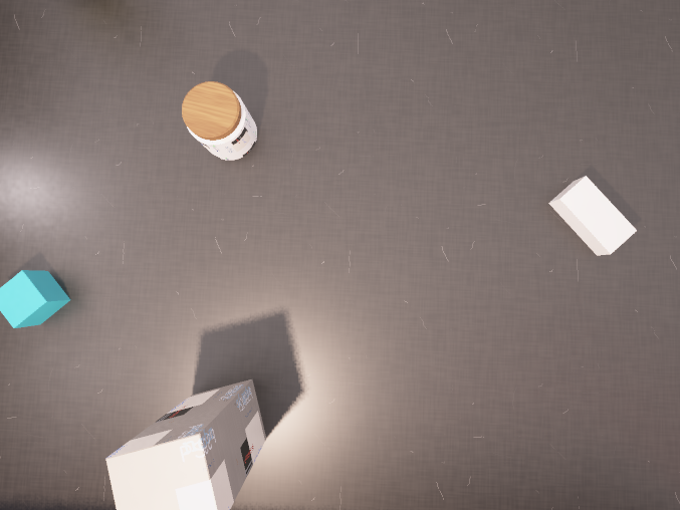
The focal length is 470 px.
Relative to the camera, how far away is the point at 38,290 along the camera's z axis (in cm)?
55.5

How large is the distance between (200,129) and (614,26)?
21.78 inches

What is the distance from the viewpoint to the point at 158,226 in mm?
604

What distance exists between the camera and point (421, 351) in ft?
1.93

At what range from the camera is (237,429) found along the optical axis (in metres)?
0.48

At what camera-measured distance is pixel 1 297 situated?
1.817 feet

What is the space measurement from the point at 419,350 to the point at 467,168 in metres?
0.24

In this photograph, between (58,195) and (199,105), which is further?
(58,195)

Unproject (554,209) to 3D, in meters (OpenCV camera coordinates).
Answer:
(0.276, -0.059, 0.594)

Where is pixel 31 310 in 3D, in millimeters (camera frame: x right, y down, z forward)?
(-360, 65, 552)

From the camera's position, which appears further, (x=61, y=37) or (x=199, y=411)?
(x=61, y=37)

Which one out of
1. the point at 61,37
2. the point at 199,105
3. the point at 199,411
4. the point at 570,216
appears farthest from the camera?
the point at 61,37

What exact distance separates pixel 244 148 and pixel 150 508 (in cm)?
39.0

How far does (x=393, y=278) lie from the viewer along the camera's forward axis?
1.951ft

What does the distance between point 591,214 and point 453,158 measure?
0.589 ft

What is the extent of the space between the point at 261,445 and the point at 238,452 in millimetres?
94

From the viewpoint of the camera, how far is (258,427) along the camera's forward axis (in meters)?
0.56

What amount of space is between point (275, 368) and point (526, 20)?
0.56m

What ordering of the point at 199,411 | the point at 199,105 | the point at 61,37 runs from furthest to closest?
the point at 61,37, the point at 199,105, the point at 199,411

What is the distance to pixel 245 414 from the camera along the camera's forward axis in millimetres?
523

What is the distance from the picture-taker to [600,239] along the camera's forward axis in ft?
1.84

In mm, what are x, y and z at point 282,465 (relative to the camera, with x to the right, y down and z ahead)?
(-70, 259, 585)
